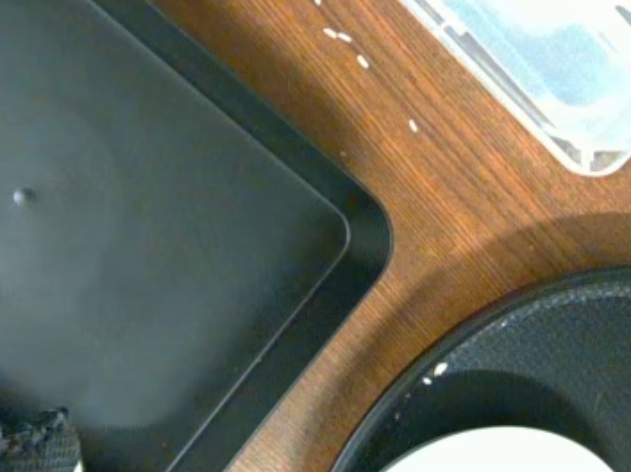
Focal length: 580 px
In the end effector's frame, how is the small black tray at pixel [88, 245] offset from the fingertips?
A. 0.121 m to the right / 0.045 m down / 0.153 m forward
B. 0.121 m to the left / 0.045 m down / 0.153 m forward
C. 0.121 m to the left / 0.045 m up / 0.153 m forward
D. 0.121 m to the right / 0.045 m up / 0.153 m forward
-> B
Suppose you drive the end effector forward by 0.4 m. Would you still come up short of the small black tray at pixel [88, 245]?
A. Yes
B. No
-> B
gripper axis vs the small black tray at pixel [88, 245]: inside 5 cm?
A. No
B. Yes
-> A
